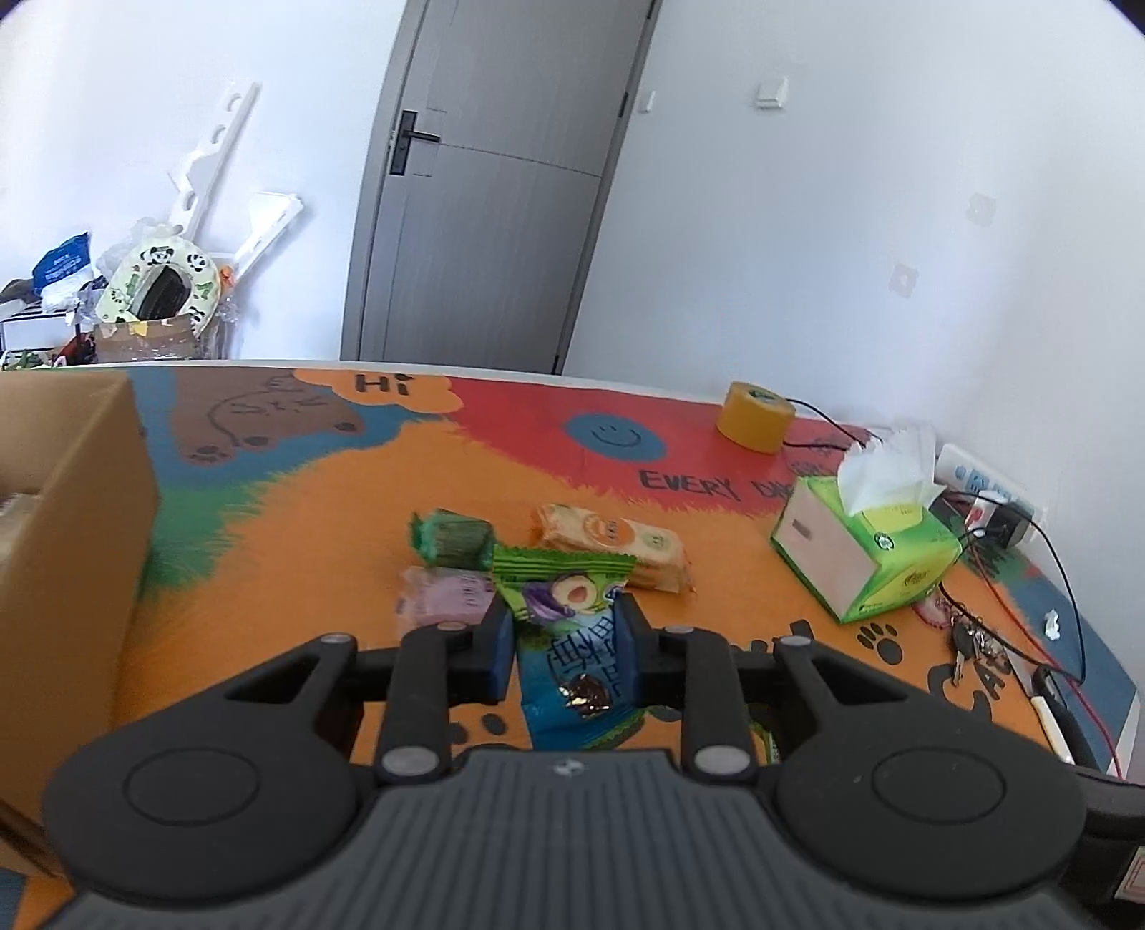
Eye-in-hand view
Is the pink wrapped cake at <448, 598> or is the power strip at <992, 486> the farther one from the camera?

the power strip

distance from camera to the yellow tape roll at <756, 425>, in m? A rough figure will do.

around 0.53 m

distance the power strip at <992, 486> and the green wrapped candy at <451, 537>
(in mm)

around 673 mm

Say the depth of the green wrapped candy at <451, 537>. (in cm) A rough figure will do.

around 25 cm

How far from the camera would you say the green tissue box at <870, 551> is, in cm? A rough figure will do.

around 29 cm

